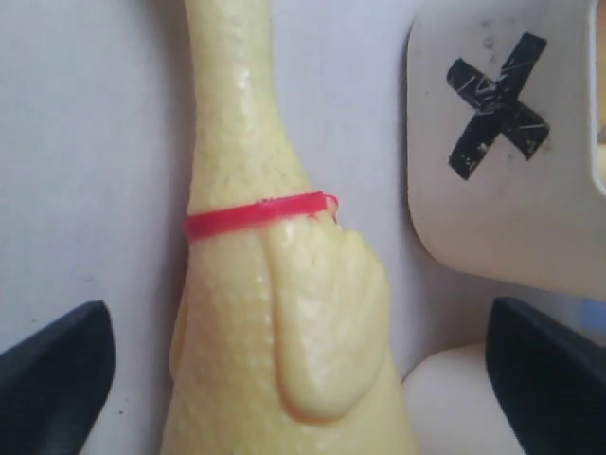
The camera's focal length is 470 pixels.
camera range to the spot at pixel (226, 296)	0.122 meters
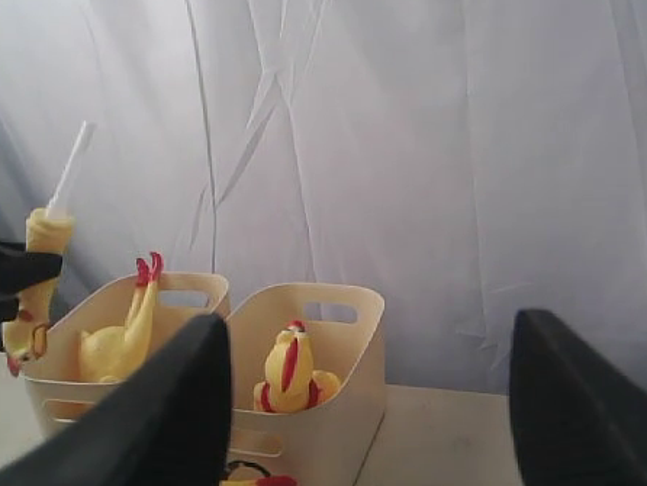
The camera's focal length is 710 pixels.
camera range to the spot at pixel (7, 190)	1.295 meters
